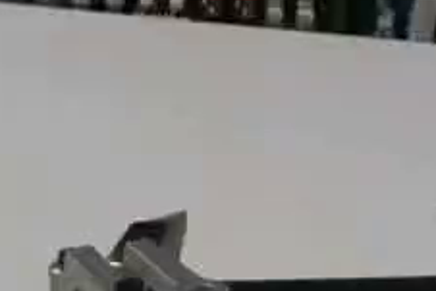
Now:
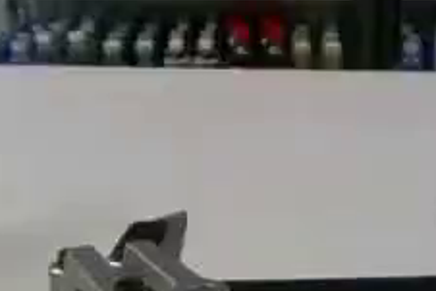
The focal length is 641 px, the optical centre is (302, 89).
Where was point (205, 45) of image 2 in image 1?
[176, 2]
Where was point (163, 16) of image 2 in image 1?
out of view
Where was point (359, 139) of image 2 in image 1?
[324, 103]
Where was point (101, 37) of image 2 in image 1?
out of view
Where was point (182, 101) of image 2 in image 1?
[144, 51]
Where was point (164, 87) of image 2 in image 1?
[127, 36]
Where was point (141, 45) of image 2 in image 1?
out of view
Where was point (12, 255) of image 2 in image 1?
out of view
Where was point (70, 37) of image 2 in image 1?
out of view
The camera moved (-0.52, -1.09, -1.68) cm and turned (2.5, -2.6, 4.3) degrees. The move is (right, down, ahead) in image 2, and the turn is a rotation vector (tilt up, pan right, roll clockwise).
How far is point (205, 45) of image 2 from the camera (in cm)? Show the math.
Same point in image 1: (176, 2)
Lens distortion: small
Without the rotation = (176, 2) rotated by (-2.5, 2.6, -4.3) degrees = (201, 39)
Parallax in y = 39 − 45 = -6 px, too small to triangulate
Estimated depth ≈ 146.2 cm
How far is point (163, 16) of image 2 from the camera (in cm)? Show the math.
Same point in image 1: out of view, so can't triangulate
Estimated depth ≈ 166.0 cm
